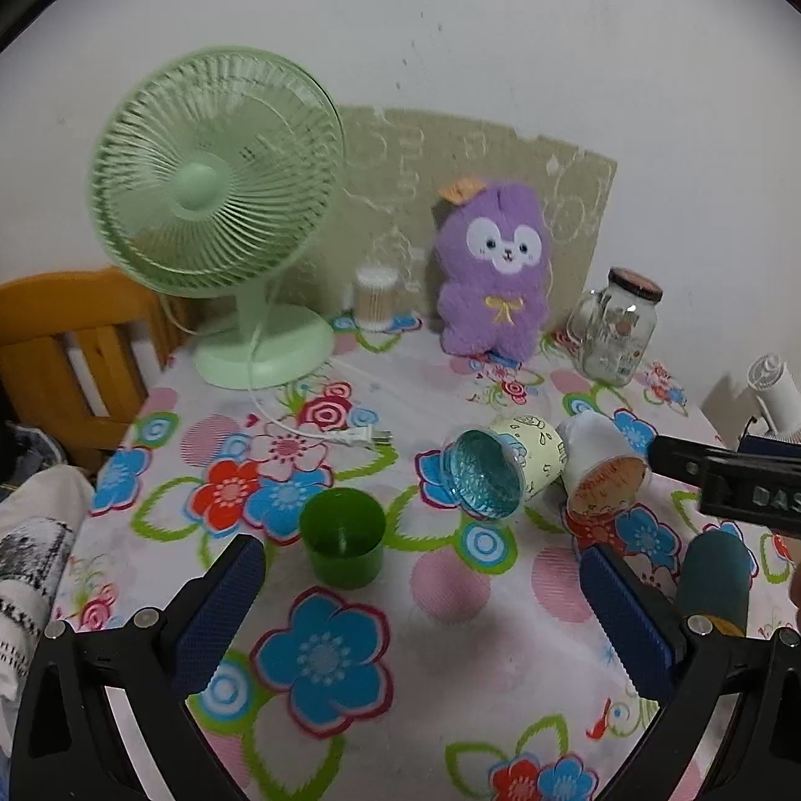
Question: After a horizontal flip of the image, would the green fan at pixel <220, 204> sit on the right side of the white cup at pixel <599, 466>?
1. no 2. yes
Answer: 2.

Question: If the green fan at pixel <220, 204> were shoved sideways into the teal cup at pixel <716, 580>, which side of the green fan at pixel <220, 204> would take the hit, right or left, as the camera sees it?
1. left 2. right
Answer: 2.

Question: From the camera's view, which of the two is not the rightmost: the green cup at pixel <344, 535> or the teal cup at pixel <716, 580>?
1. the teal cup 2. the green cup
Answer: 2.

Question: If we want the purple plush toy at pixel <494, 272> and the green cup at pixel <344, 535> less likely to touch, which way should the green cup at pixel <344, 535> be nudged sideways in the picture, left or right?
1. right 2. left
Answer: 2.

Question: Does hugging the left side of the frame give less or more clearance from the white cup at pixel <599, 466> than hugging the right side?
1. more 2. less
Answer: 1.

Question: Suppose a laser rangefinder on the camera measures both. Which reflection returns later, the green cup at pixel <344, 535> or the purple plush toy at pixel <494, 272>?
1. the green cup 2. the purple plush toy
Answer: 2.

